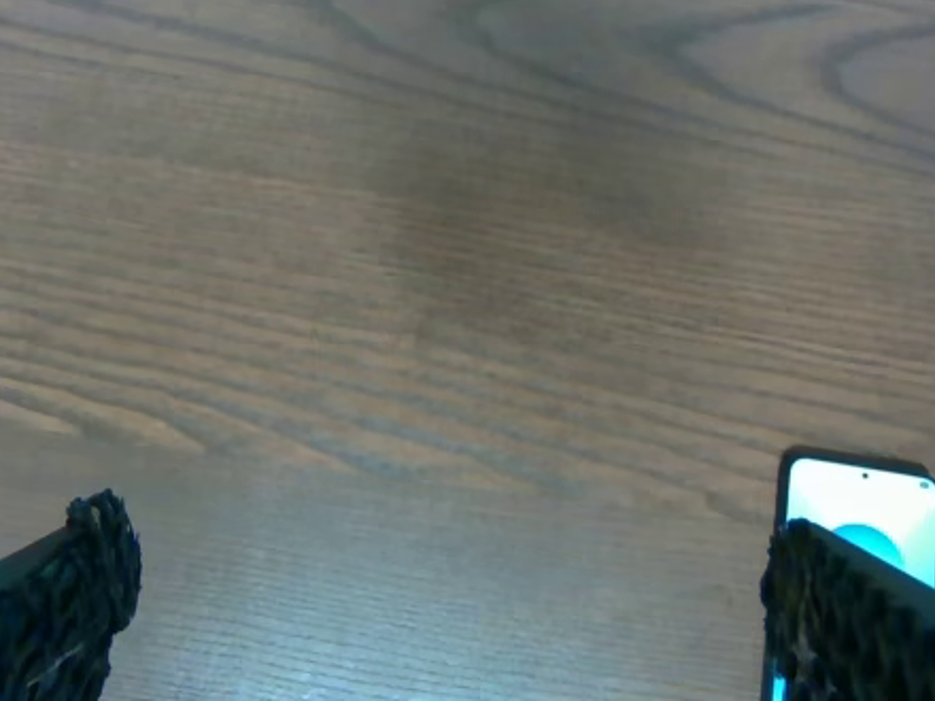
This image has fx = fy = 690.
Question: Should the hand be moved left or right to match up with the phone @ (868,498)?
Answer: Right.

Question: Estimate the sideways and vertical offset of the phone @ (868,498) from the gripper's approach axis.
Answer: 19.7cm to the right, 14.5cm down.

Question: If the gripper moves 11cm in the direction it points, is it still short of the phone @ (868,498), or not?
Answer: Yes.

